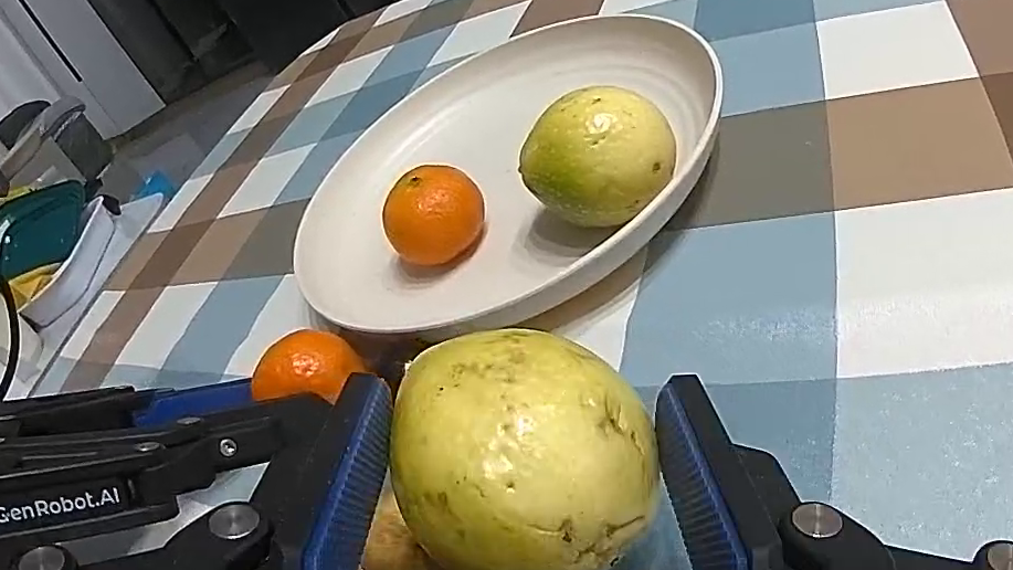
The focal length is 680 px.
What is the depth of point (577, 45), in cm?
33.3
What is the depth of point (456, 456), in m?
0.10
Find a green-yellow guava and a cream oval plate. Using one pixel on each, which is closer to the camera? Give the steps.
Green-yellow guava: pixel (599, 156), depth ≈ 21.6 cm
Cream oval plate: pixel (492, 115), depth ≈ 34.6 cm
Comparison: 21.6 < 34.6
Closer to the camera: green-yellow guava
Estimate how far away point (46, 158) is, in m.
1.22
